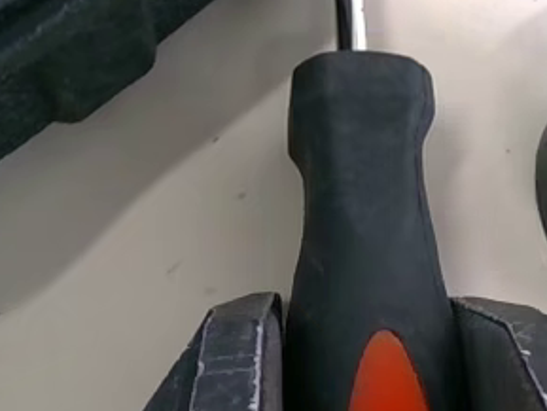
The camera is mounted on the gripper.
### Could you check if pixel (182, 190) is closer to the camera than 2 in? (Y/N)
N

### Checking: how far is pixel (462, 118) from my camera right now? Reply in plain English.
5.0 in from the camera.

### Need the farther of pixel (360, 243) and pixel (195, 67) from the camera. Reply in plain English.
Pixel (195, 67) is the more distant one.

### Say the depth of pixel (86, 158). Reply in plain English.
Around 4.7 in.

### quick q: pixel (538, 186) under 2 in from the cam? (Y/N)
N

